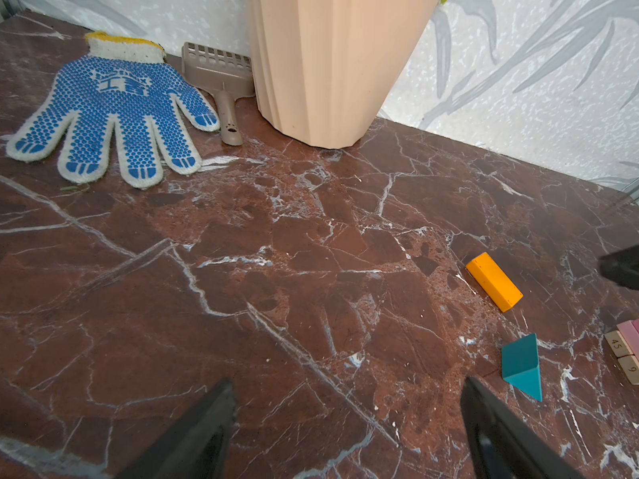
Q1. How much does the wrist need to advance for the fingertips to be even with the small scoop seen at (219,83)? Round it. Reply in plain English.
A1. The small scoop seen at (219,83) is 32 cm ahead.

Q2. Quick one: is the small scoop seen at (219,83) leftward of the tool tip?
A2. yes

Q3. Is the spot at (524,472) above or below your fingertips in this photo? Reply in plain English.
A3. The spot at (524,472) appears below the fingertips in the photo.

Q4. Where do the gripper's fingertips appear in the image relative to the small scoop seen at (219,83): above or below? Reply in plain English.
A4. In the image, the gripper's fingertips are below the small scoop seen at (219,83).

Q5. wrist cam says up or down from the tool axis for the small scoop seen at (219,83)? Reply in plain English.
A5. Go up to aim at the small scoop seen at (219,83).

